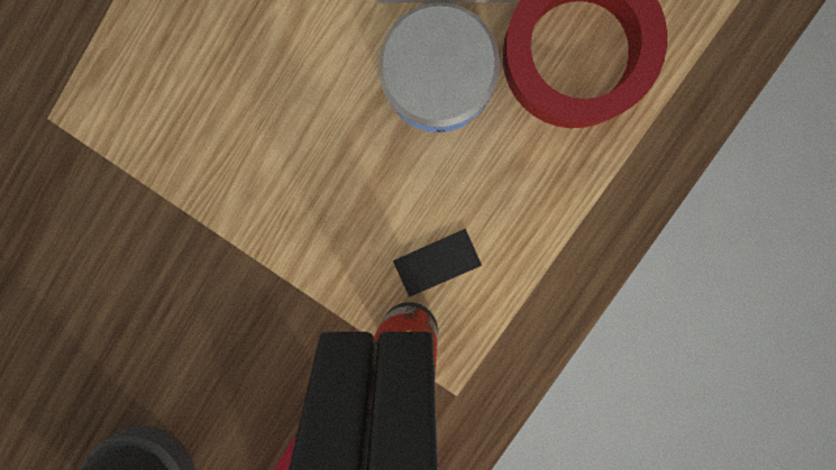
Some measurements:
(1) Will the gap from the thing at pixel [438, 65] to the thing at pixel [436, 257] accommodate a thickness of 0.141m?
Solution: No.
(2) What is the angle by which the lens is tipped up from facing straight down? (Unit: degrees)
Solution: 6°.
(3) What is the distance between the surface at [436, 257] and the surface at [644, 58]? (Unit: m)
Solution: 0.204m.
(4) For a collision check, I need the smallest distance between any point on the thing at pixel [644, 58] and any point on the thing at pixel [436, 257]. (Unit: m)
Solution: 0.100m.
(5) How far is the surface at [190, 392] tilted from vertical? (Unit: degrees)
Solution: 90°.
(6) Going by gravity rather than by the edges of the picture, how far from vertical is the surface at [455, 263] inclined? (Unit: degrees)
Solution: 90°.
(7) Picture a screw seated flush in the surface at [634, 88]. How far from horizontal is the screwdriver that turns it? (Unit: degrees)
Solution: 90°.
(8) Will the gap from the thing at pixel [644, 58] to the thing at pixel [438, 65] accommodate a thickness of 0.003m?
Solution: Yes.
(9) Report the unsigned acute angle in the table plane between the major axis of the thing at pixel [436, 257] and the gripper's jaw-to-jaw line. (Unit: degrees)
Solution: 24°.
